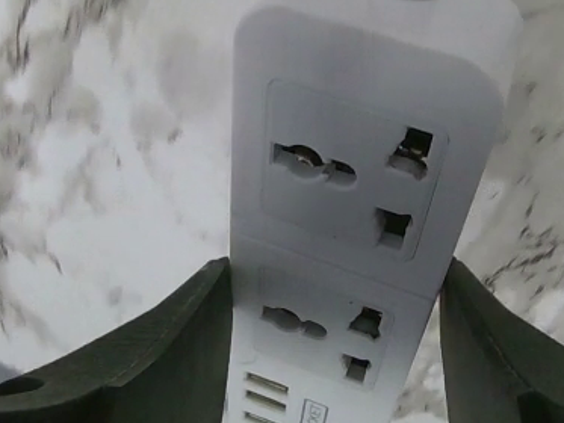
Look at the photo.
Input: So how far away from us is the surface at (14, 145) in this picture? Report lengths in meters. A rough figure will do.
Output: 0.22
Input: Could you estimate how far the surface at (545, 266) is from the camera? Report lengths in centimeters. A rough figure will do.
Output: 18
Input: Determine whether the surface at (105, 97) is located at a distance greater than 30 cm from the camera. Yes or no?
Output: No
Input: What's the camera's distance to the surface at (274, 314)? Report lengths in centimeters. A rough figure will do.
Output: 14
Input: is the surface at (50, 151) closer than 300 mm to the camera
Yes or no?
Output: Yes
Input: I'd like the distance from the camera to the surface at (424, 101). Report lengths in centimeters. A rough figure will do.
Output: 9
